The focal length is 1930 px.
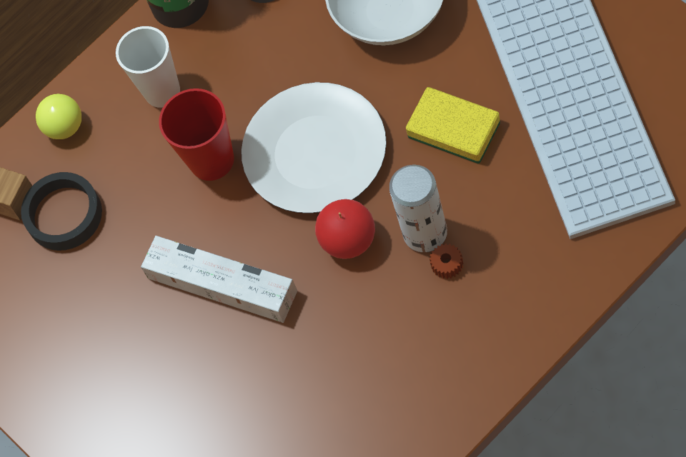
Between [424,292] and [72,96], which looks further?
[72,96]

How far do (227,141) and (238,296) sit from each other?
194 millimetres

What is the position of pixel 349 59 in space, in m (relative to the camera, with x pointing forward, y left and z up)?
(2.420, -0.008, 0.212)

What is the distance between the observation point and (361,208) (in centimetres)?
226.7

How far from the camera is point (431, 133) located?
232.9 cm

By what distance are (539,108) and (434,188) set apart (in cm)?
22.5

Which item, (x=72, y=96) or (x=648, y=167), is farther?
(x=72, y=96)

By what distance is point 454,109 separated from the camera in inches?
92.03

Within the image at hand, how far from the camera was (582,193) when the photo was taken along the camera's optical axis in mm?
2274

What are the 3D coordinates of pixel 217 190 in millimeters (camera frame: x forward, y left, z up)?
(2369, 154, 47)

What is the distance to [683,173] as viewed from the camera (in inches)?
89.93

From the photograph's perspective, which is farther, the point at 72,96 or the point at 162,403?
the point at 72,96

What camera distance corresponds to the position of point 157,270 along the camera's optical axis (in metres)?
2.295

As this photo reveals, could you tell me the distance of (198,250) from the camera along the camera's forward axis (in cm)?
229.8

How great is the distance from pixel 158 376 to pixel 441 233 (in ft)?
1.224

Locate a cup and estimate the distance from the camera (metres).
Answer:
(194, 128), 2.367 metres

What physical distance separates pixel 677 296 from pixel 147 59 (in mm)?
1087

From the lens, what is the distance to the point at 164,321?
230.5 centimetres
